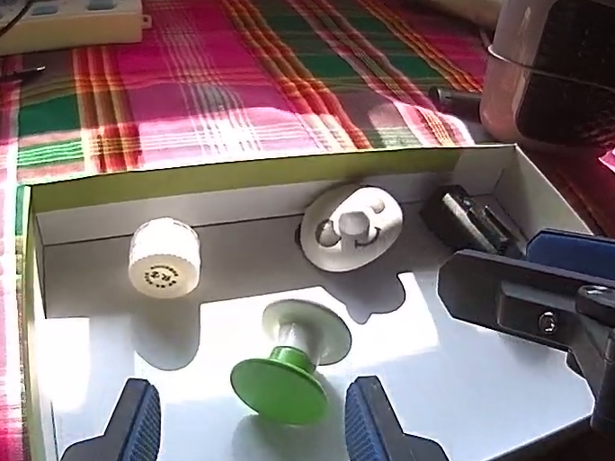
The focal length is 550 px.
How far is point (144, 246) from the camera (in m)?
0.203
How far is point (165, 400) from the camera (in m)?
0.187
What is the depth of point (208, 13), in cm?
43.0
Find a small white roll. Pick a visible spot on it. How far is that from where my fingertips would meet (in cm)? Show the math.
Where the fingertips would meet: pixel (250, 395), depth ≈ 13.1 cm
Small white roll: pixel (162, 255), depth ≈ 20.1 cm
Forward = object depth - fingertip depth = 20.1 - 13.1 = 7.0 cm
Right of the fingertips ≈ -3.2 cm
Down from the fingertips ≈ -3.3 cm
Straight-line distance = √(forward² + right² + down²) = √(7.0² + (-3.2)² + (-3.3)²) = 8.4 cm
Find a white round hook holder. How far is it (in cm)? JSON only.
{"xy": [351, 226], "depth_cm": 22.9}
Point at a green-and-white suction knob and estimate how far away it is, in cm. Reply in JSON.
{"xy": [284, 373], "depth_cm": 16.5}
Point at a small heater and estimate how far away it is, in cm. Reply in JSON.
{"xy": [572, 43], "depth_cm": 27.0}
